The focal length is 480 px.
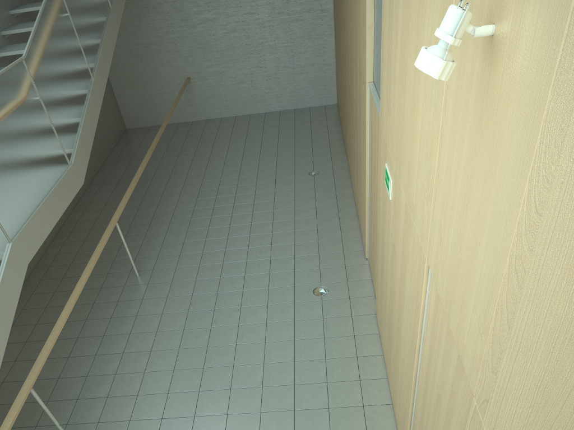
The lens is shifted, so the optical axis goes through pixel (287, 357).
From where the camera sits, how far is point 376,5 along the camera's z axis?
407 cm

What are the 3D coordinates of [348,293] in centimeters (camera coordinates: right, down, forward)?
(73, -76, 564)

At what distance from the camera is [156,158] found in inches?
364

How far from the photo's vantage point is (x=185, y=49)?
31.3 feet

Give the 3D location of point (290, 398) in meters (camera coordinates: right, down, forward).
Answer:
(0.03, 0.40, 4.61)

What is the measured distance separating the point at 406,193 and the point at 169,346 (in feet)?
10.7

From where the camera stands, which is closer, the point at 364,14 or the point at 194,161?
the point at 364,14

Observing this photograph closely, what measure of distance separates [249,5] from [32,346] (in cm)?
772

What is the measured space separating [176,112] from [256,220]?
504cm

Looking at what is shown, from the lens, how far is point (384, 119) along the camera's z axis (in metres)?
3.64

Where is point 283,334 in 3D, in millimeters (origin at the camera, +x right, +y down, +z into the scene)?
(-34, -253, 5264)

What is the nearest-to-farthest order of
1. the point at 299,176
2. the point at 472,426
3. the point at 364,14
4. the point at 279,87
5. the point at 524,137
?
the point at 524,137, the point at 472,426, the point at 364,14, the point at 299,176, the point at 279,87

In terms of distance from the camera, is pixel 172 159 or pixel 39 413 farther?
pixel 172 159

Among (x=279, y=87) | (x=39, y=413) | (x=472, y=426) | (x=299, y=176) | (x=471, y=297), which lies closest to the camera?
(x=471, y=297)

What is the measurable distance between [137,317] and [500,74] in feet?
16.6

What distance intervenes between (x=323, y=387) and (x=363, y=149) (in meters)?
2.78

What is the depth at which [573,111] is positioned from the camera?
100 cm

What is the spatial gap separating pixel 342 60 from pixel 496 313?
25.5 ft

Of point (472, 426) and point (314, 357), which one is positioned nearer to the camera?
point (472, 426)

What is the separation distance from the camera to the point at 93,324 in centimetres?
579

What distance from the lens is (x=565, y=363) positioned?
3.63 feet

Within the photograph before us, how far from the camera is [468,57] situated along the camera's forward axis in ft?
5.31

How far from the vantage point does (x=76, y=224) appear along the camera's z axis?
769cm
